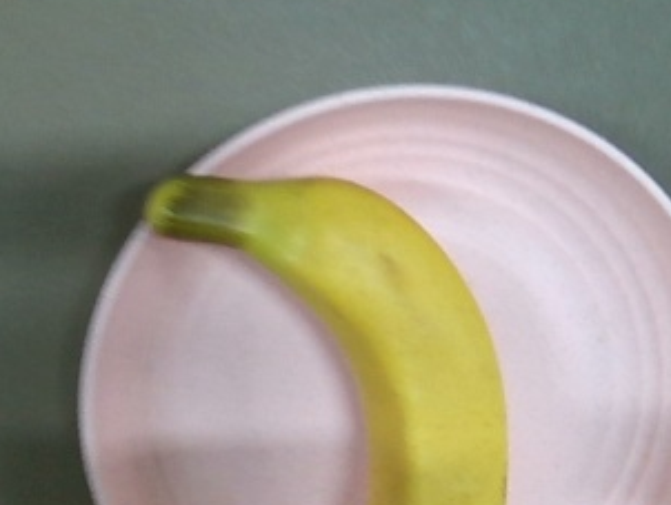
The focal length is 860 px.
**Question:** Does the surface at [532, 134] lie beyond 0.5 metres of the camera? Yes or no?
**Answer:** No

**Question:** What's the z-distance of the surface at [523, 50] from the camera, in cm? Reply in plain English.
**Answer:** From the lens, the surface at [523, 50] is about 27.6 centimetres away.

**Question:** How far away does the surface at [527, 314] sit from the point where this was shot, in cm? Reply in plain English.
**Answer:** The depth of the surface at [527, 314] is 28.1 centimetres.

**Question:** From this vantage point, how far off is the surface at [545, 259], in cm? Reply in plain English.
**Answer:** Measured from the camera, the surface at [545, 259] is 27.8 centimetres away.

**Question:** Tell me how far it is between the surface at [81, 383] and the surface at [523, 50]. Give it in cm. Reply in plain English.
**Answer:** The surface at [81, 383] and the surface at [523, 50] are 17.5 centimetres apart.

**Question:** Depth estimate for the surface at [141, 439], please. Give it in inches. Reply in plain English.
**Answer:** The depth of the surface at [141, 439] is 10.7 inches.

